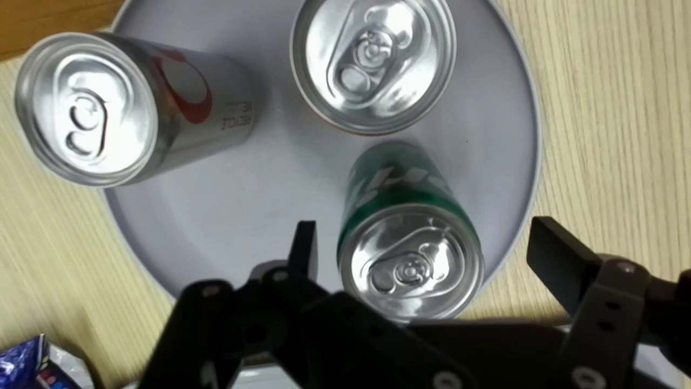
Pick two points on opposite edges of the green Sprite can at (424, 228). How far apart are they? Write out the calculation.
Physical size ≈ 5.0 cm
Opposite edges: (339, 238), (472, 224)
Apparent size = √((472 - 339)² + (238 - 224)²) = 134 px
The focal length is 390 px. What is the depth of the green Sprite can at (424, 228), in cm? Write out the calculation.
Distance from the camera = focal length × physical size / apparent size = 390 × 5.0 / 134 = 14.6 cm
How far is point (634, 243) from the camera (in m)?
0.249
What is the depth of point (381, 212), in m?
0.145
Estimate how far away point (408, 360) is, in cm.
7.3
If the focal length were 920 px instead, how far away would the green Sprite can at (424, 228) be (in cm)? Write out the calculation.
Distance from the camera = focal length × physical size / apparent size = 920 × 5.0 / 134 = 34.3 cm
